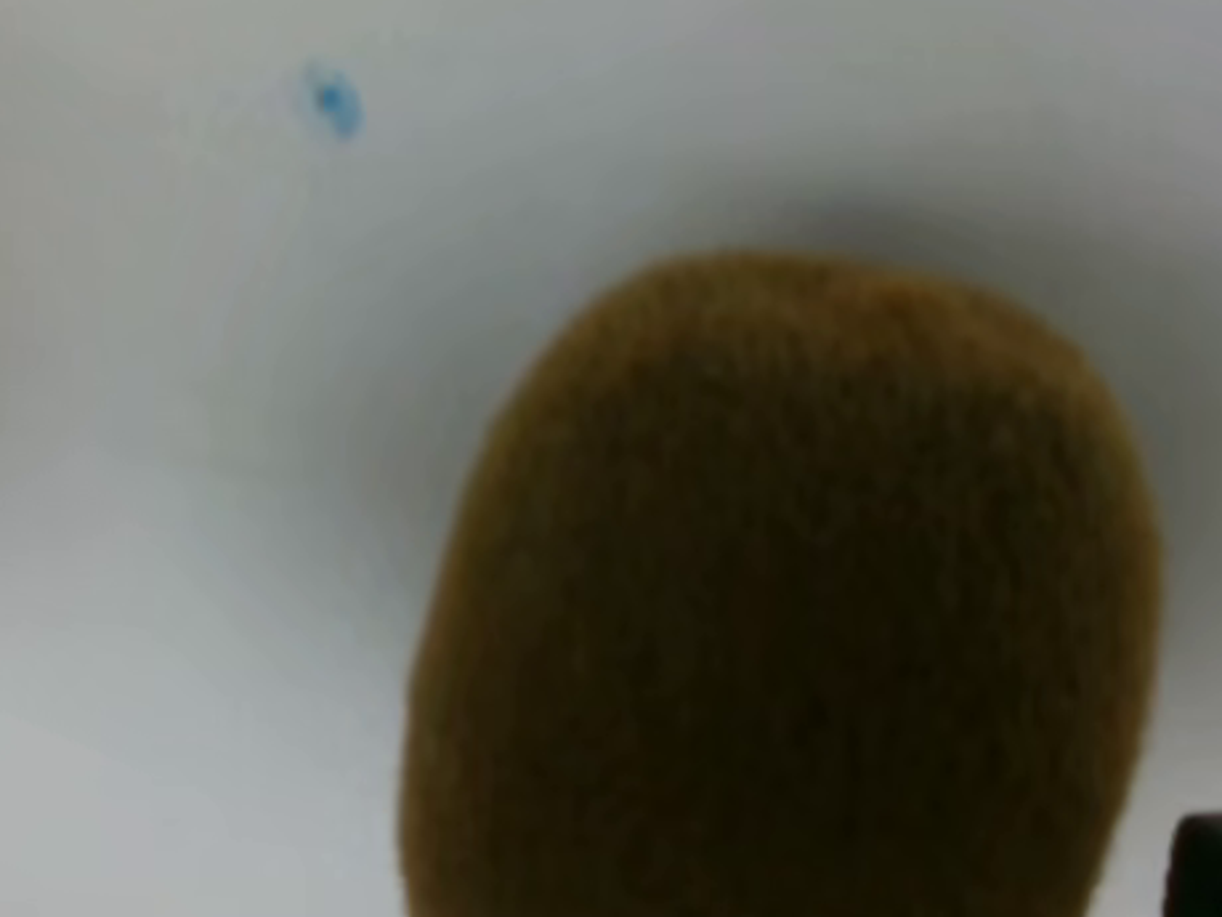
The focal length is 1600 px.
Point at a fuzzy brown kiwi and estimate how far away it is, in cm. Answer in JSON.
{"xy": [787, 668], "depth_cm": 10.6}
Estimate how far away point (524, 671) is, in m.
0.112
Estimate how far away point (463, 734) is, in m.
0.117
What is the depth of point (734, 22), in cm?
13.9
